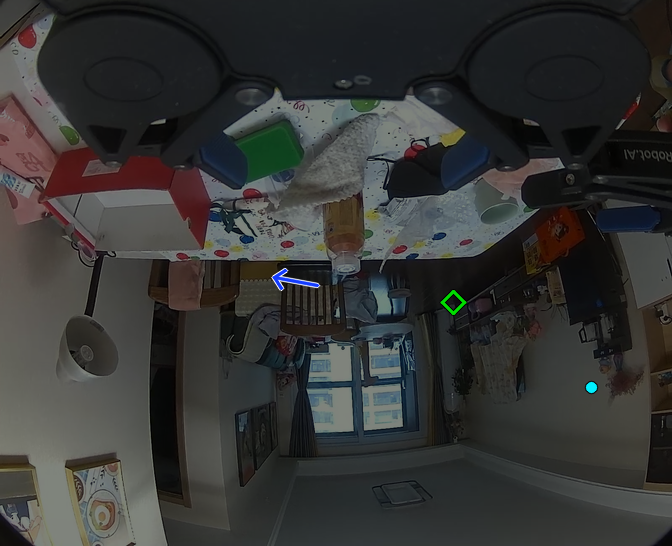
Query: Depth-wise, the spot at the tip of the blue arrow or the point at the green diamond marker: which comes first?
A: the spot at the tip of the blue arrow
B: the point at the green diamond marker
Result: A
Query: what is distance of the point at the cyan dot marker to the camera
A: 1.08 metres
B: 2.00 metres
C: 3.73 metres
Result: B
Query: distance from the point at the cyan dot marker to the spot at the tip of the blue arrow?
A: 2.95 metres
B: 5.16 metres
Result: A
